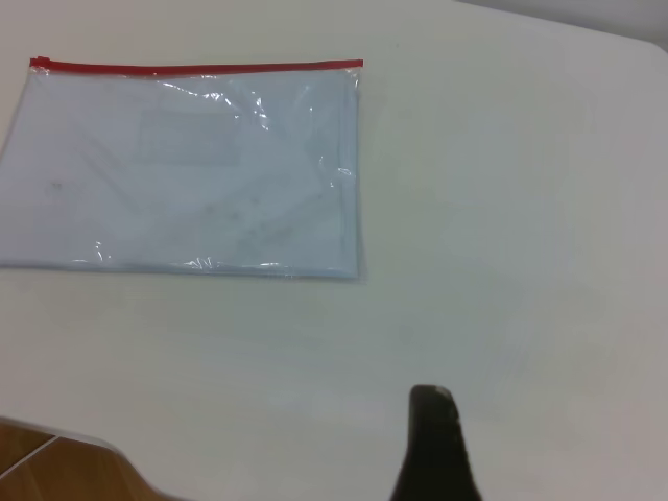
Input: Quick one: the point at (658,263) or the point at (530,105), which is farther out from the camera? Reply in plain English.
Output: The point at (530,105) is deeper.
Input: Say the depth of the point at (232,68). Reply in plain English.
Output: 63.4 cm or so.
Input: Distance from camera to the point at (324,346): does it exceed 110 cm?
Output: no
